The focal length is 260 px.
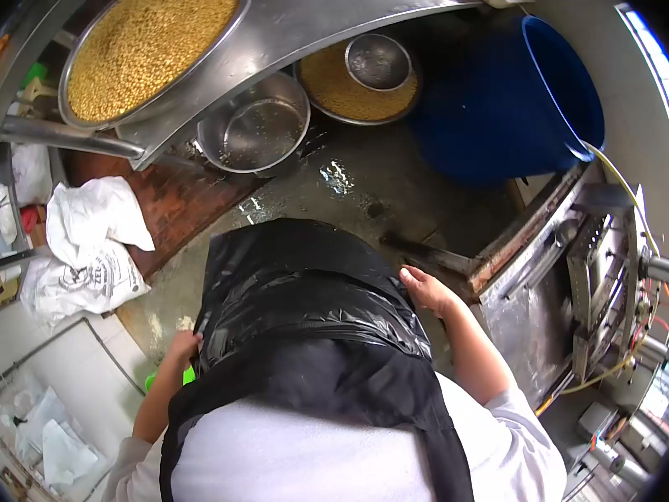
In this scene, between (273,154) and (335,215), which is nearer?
(273,154)

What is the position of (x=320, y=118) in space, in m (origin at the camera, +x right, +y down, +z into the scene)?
(-0.068, -0.730, 1.288)

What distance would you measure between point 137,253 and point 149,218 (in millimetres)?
210

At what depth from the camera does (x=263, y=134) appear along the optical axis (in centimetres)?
109.0

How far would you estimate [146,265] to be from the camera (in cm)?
113.4

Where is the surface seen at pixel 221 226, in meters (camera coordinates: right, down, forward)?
(-0.602, -0.135, 1.279)

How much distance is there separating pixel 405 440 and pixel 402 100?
1154mm

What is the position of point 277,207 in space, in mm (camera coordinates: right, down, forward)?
(-293, -224, 1293)

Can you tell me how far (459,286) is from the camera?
675mm

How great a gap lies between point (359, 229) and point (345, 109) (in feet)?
2.035

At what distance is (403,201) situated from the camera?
4.512 feet

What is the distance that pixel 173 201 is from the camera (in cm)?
108.6

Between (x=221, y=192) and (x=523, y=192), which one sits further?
(x=523, y=192)

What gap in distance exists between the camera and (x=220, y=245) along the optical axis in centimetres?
85.0

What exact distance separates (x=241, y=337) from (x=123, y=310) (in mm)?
1653

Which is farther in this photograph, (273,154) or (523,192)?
(523,192)

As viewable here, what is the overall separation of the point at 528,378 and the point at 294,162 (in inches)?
58.78

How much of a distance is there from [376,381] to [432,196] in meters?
1.346

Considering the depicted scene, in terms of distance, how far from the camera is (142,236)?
106.8cm

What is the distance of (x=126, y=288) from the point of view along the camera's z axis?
40.92 inches

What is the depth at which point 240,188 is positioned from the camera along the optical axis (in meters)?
1.175
